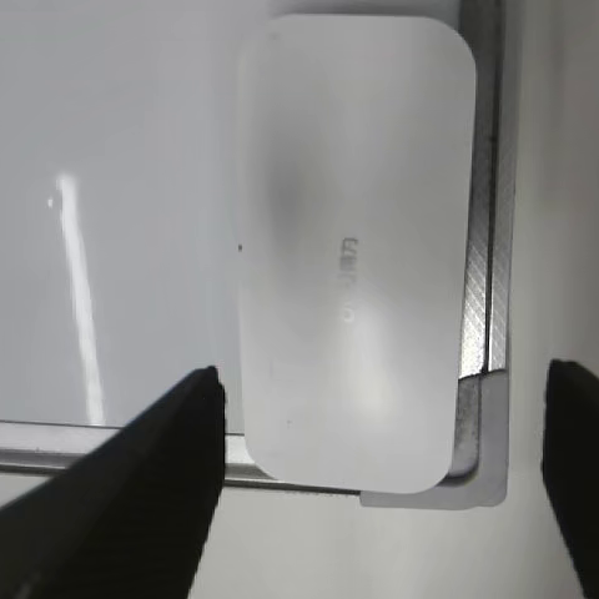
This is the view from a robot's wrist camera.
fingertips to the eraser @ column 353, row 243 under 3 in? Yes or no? Yes
